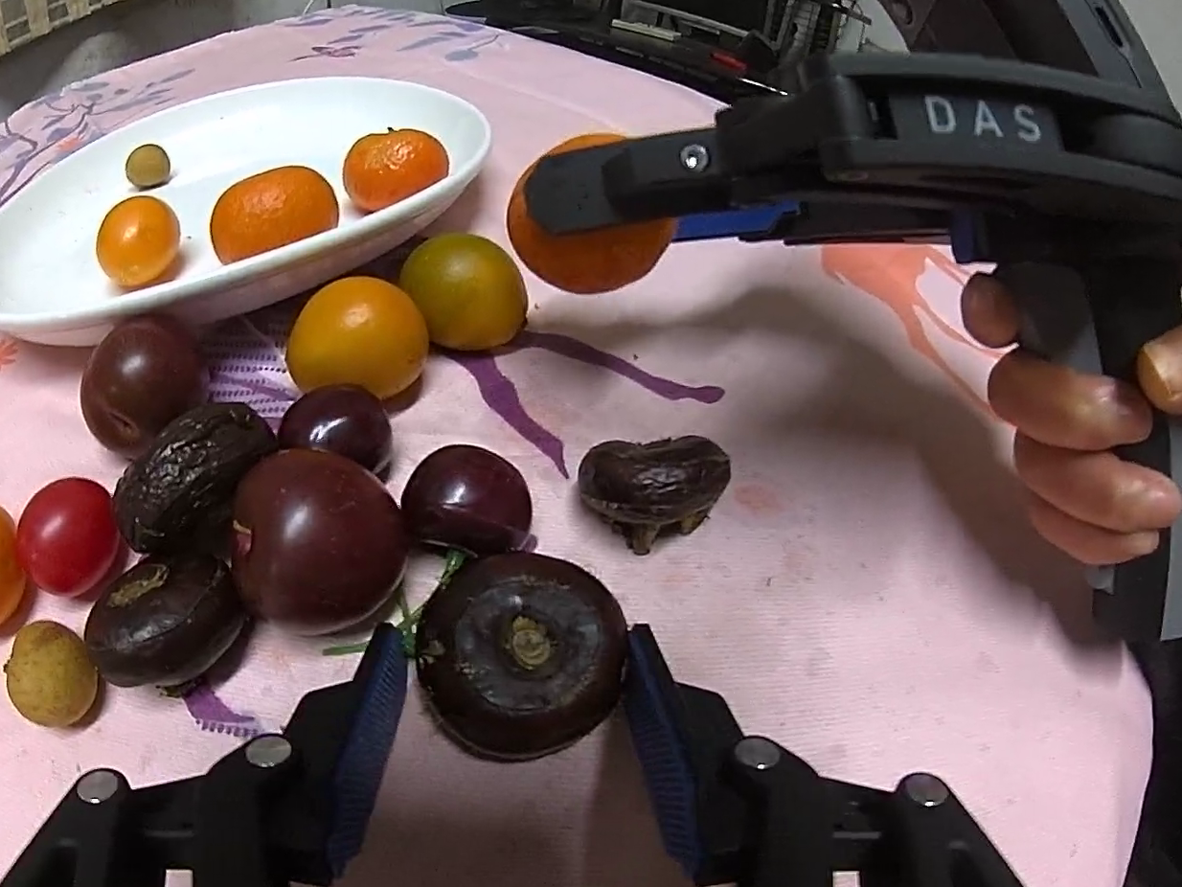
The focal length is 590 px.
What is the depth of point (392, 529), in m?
0.12
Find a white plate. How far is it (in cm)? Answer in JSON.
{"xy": [32, 279], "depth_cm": 18.9}
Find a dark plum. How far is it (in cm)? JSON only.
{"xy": [463, 499], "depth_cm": 12.6}
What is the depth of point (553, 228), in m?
0.12
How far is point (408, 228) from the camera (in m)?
0.18
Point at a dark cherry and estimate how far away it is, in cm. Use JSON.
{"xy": [144, 374], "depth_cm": 13.3}
